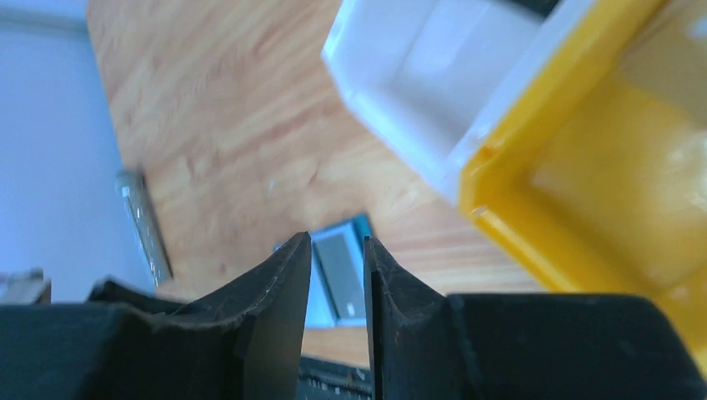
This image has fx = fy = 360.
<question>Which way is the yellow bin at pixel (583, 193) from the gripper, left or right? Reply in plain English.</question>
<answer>Right, that's it.</answer>
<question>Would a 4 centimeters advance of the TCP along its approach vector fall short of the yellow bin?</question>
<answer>yep</answer>
